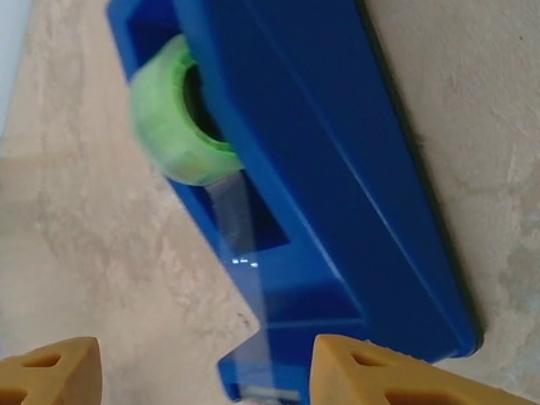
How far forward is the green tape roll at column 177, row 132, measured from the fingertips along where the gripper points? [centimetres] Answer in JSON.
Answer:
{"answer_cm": 6.0}
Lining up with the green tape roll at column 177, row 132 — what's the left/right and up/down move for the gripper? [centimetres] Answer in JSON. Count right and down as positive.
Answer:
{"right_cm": -0.9, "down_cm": -2.2}
